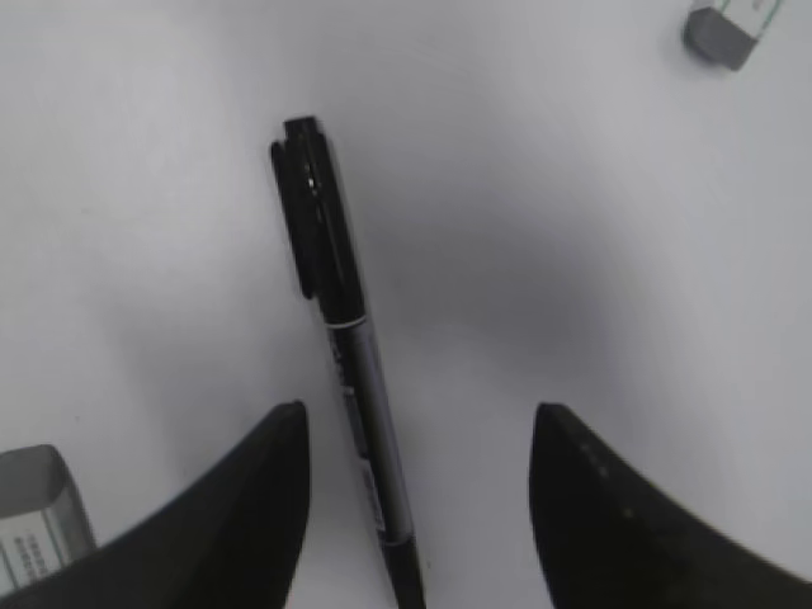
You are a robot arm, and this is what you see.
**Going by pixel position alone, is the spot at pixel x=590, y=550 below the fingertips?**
Yes.

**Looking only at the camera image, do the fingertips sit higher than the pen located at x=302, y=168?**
No.

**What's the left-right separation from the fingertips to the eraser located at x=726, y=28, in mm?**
Roughly 72 mm to the right.

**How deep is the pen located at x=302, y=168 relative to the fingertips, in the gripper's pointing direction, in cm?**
About 4.0 cm.

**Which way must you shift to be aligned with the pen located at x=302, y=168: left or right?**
Easy: left.

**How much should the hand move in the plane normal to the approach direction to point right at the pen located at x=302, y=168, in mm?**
Shift 26 mm to the left and 50 mm up.

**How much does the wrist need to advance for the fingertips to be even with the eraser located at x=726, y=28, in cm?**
Something like 6.0 cm.

